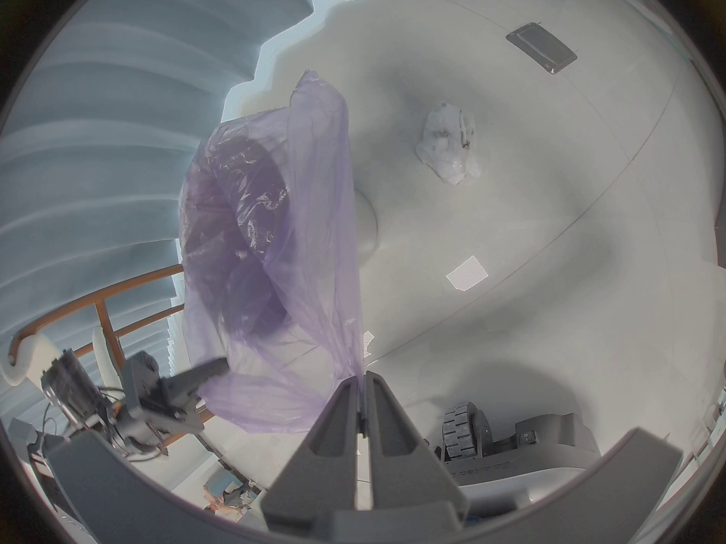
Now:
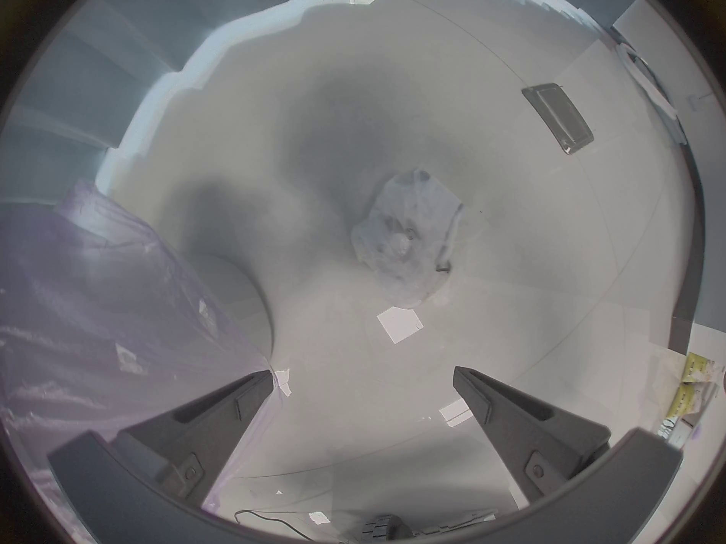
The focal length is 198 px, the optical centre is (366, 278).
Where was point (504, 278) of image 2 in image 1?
[520, 162]
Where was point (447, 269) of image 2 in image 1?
[467, 144]
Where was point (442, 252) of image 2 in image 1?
[462, 135]
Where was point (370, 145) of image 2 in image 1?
[414, 100]
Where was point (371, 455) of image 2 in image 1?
[450, 318]
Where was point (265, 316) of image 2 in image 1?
[368, 212]
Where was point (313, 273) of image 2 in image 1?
[396, 179]
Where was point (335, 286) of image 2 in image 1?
[411, 183]
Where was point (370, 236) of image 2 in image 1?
[426, 144]
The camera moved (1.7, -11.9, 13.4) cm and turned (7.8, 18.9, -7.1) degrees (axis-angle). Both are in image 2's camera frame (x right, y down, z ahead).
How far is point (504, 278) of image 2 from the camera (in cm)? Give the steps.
Match in image 1: (520, 162)
Lens distortion: too large to triangulate
Estimated depth ~ 19.1 cm
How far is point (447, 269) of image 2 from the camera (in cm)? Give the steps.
Match in image 1: (467, 144)
Lens distortion: too large to triangulate
Estimated depth ~ 12.7 cm
